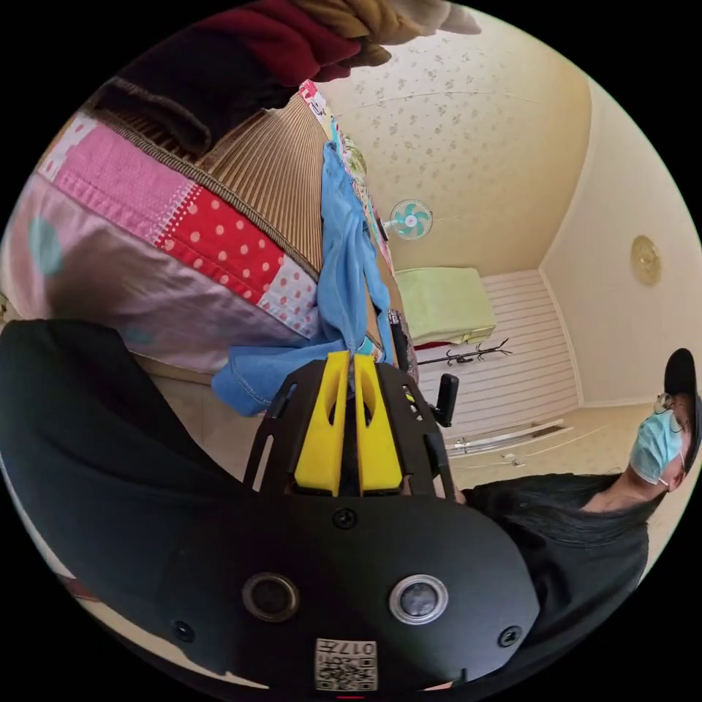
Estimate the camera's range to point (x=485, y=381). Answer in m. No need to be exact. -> Around 2.84 meters
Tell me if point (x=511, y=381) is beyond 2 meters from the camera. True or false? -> True
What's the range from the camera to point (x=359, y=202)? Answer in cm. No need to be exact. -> Around 99 centimeters
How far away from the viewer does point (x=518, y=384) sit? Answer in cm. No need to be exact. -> Around 267 centimeters
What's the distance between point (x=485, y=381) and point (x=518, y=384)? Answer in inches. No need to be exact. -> Around 23 inches
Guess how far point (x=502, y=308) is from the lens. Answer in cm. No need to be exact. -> Around 289 centimeters
